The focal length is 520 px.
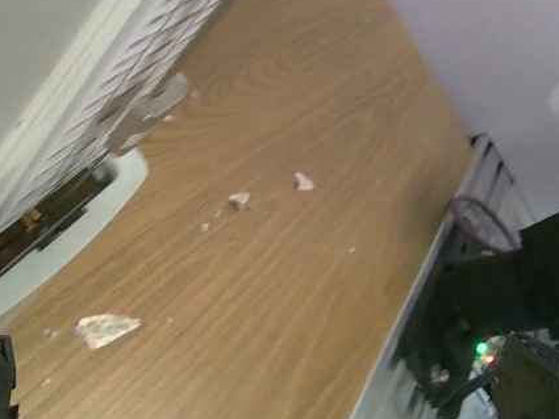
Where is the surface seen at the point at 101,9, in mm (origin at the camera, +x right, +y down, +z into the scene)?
(-23, -26, 64)

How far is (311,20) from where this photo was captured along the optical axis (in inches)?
16.90

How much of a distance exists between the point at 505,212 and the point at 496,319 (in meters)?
0.26

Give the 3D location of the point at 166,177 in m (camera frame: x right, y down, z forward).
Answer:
(-0.058, -0.016, 0.259)

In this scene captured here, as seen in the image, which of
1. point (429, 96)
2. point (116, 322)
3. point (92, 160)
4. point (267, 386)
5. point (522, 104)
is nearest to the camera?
point (92, 160)

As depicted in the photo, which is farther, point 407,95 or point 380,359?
point 407,95

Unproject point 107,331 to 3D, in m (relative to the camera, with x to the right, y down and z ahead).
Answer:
(-0.071, 0.050, 0.211)

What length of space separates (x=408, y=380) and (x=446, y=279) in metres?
0.10

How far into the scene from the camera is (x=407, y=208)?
17.57 inches

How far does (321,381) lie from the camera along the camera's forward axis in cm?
29.8

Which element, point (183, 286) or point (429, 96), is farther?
point (429, 96)

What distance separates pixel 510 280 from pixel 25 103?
377 mm

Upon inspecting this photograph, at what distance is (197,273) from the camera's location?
0.26m

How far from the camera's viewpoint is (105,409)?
201 mm

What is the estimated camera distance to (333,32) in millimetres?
453

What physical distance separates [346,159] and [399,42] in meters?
0.23

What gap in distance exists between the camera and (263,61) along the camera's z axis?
1.175 ft

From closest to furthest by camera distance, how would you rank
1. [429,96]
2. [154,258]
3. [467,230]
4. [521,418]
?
[521,418] < [154,258] < [467,230] < [429,96]

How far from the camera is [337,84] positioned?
1.398 feet

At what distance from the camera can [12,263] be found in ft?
0.41

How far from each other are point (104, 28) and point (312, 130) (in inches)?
12.39

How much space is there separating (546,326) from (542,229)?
0.07 metres

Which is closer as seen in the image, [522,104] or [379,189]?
[379,189]
